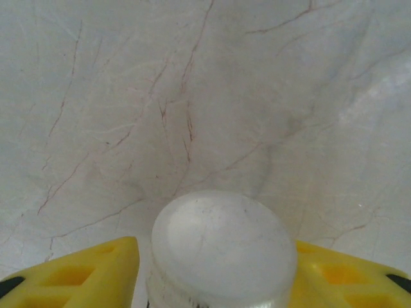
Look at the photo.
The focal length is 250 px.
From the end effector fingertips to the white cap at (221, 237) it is 2 centimetres.
